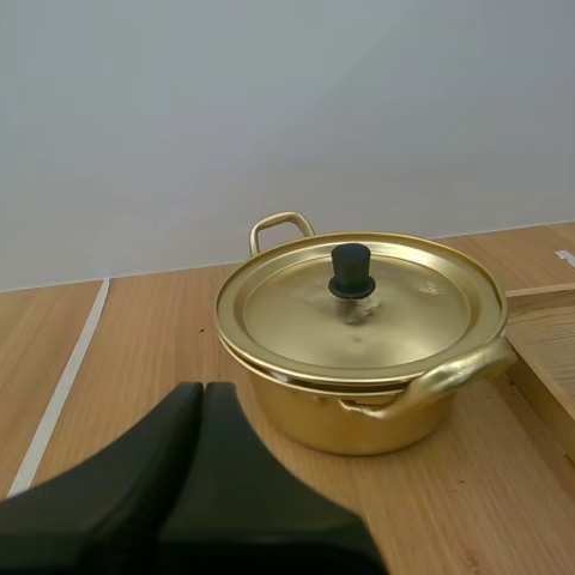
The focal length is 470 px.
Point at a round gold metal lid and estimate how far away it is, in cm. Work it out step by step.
Pixel: (436, 306)
Edge pixels: (215, 316), (505, 300)
Size in pixels = √((505 − 215)² + (316 − 300)²) = 290 px
True size ≈ 16.5 cm
Depth = focal length × true size ÷ size in pixels = 470 × 16.5 ÷ 290 = 26.7 cm
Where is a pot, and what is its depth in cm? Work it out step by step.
Pixel: (357, 358)
Edge pixels: (215, 312), (500, 370)
Size in pixels = √((500 − 215)² + (370 − 312)²) = 291 px
True size ≈ 15.6 cm
Depth = focal length × true size ÷ size in pixels = 470 × 15.6 ÷ 291 = 25.2 cm
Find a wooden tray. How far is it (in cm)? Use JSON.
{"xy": [567, 330], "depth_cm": 32.8}
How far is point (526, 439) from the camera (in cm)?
26.5
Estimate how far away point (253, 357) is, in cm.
24.2
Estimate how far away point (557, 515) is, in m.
0.23
